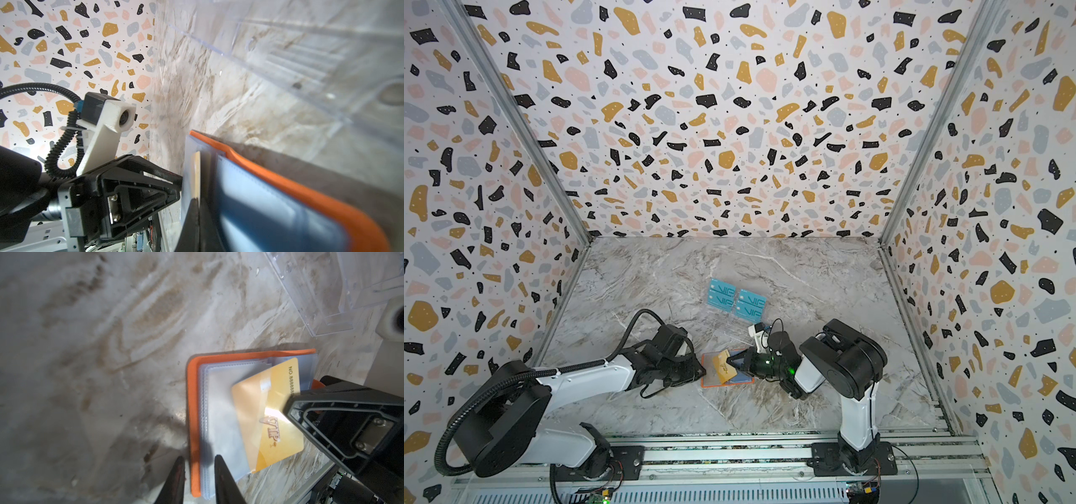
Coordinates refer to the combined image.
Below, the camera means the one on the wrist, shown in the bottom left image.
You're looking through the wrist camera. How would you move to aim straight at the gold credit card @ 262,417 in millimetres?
51mm right, 15mm up.
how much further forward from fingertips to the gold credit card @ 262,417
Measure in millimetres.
28mm.
